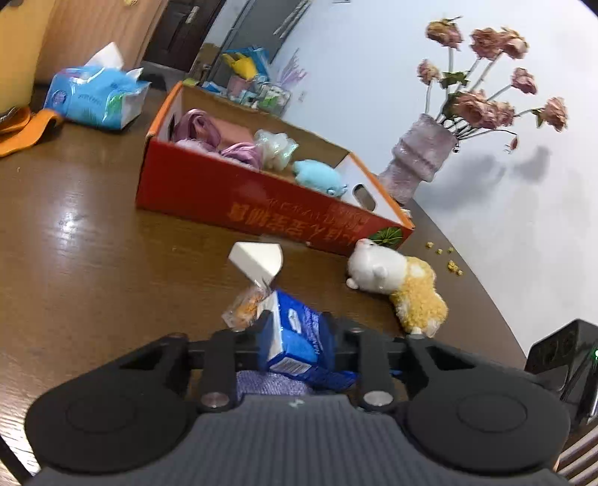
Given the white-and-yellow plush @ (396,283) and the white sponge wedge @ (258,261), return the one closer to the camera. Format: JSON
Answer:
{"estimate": "white sponge wedge"}
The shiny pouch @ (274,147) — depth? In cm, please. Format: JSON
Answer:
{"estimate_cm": 38.2}
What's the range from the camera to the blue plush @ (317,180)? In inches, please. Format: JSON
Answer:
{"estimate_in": 16.4}
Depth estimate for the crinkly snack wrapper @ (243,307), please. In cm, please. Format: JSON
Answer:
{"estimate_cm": 19.3}
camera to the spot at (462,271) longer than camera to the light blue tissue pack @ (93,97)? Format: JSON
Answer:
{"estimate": true}
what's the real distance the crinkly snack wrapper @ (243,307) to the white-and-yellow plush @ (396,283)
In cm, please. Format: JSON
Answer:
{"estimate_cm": 18.1}
